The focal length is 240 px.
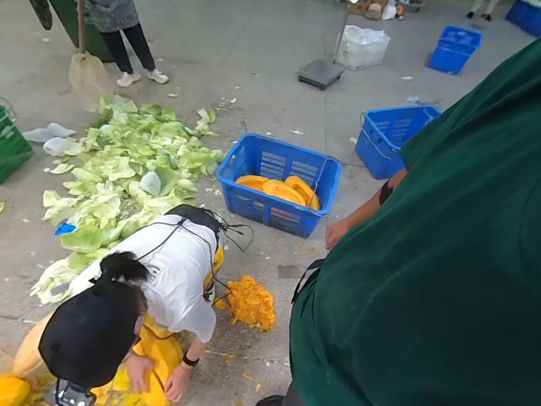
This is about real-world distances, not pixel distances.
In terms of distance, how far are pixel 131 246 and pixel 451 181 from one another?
33.05 inches

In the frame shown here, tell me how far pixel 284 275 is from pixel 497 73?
1328 mm

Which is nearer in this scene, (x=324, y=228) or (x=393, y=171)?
(x=324, y=228)

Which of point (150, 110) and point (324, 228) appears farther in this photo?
point (150, 110)

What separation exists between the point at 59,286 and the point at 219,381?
0.998 metres

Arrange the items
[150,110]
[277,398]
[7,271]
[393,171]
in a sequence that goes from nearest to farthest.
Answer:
[277,398], [7,271], [393,171], [150,110]

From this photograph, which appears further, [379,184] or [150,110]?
[150,110]

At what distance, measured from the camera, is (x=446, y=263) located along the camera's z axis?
0.208m

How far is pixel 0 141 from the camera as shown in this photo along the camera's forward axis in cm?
164.7

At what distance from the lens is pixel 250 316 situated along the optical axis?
1267 millimetres

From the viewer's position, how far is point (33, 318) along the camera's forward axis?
47.84 inches

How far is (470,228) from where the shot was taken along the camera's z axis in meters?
0.196

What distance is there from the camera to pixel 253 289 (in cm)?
134.9

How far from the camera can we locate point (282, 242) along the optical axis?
1.560 metres

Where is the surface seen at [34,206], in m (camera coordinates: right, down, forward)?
(-1.545, 0.024, 1.575)

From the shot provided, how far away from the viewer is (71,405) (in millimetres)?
544

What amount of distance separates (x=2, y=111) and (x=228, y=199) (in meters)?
1.650

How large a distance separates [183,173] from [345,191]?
4.040ft

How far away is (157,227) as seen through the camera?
36.67 inches

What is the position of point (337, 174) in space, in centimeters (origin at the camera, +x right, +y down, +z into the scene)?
(41.0, -17.7, 148.5)

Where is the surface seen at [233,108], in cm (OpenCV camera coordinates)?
(-35.9, -91.8, 233.2)

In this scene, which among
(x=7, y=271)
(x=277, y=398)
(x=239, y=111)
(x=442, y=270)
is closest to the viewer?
(x=442, y=270)

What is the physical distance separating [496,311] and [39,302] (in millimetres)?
1801
